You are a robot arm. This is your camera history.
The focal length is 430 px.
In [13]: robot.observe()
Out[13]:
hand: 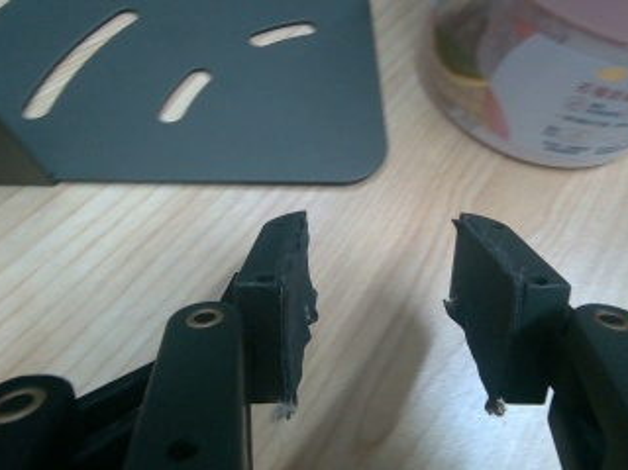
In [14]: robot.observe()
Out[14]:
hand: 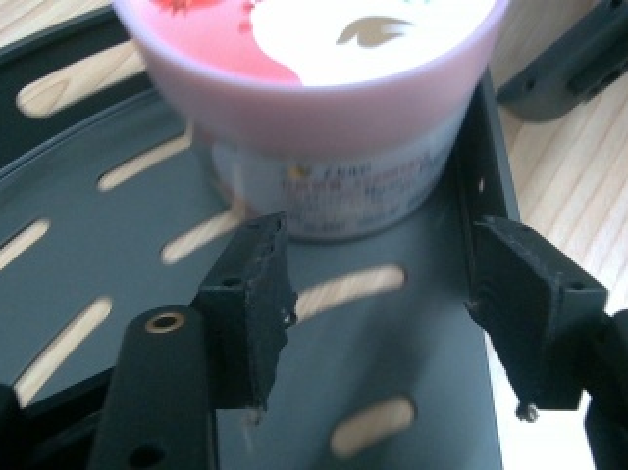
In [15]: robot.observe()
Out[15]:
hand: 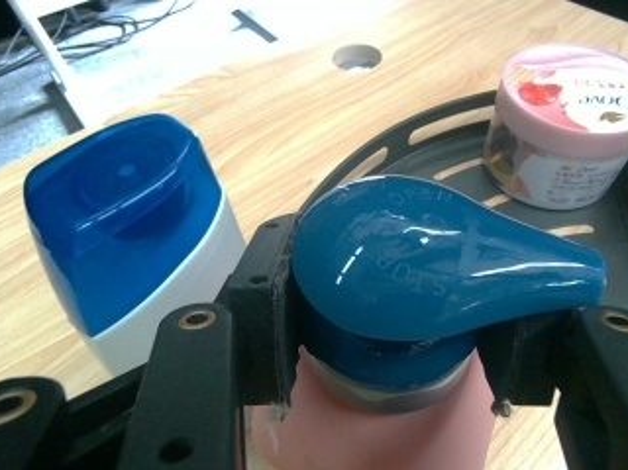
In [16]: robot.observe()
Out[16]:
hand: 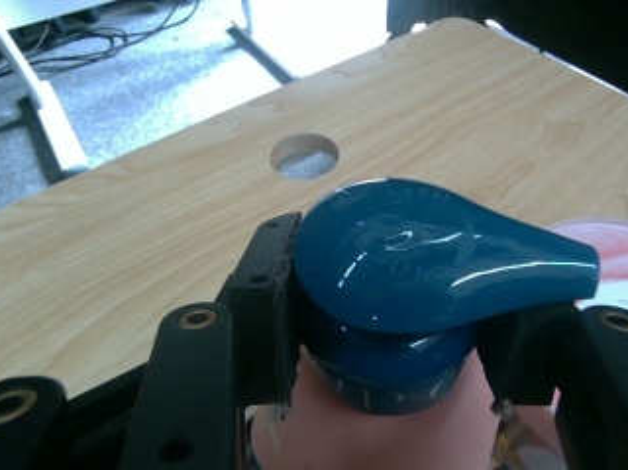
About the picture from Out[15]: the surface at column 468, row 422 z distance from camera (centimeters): 10.5
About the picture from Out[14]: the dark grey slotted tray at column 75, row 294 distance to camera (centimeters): 14.1
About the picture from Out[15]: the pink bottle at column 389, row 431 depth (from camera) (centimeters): 9.7
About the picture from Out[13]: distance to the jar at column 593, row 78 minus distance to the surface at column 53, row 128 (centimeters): -2.9
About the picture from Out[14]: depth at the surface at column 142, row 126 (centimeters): 16.7
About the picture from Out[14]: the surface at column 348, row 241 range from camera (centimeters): 14.4
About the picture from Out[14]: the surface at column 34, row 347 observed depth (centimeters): 13.4
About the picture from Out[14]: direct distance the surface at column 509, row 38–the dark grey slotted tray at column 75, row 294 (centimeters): 20.1
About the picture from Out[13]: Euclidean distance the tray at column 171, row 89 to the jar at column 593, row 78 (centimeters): 12.8
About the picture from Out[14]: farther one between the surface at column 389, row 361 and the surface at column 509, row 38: surface at column 509, row 38
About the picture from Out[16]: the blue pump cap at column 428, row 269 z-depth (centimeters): 7.5
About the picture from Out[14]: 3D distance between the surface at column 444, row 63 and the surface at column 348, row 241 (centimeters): 7.1
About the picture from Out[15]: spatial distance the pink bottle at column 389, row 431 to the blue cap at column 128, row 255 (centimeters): 7.5
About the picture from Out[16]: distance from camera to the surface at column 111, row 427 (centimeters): 6.6
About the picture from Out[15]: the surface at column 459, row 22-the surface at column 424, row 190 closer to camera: surface at column 424, row 190
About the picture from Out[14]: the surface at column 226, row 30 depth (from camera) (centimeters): 8.9
